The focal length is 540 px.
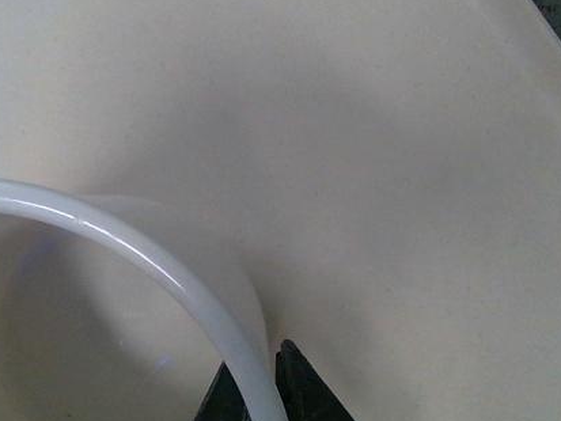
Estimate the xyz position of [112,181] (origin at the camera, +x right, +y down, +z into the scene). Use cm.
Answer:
(-5.3, -0.9, 16.7)

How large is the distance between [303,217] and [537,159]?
7.9 cm

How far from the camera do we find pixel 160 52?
0.570ft

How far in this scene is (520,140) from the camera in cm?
18.6

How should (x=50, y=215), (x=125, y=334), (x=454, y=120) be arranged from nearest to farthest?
(x=50, y=215)
(x=125, y=334)
(x=454, y=120)

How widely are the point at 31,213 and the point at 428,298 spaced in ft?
0.451

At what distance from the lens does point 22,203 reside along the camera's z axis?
0.068 metres

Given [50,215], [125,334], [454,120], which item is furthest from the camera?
[454,120]

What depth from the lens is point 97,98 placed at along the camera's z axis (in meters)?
0.170

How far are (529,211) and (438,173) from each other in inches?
1.26

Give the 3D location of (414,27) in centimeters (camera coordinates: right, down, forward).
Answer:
(4.3, -6.0, 18.5)

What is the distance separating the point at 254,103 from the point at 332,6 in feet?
0.136

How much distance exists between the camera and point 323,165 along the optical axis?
177 mm

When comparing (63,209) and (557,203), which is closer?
(63,209)

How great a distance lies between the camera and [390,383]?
0.566ft

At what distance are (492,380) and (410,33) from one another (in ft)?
0.378

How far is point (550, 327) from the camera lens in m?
0.181

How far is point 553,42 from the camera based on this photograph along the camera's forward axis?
184 millimetres

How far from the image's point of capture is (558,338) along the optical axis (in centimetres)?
18.1

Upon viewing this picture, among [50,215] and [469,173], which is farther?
[469,173]

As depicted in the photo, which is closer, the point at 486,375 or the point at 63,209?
the point at 63,209

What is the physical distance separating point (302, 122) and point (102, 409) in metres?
0.110

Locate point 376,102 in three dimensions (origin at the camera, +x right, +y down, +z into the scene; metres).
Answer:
(0.031, -0.035, 0.181)
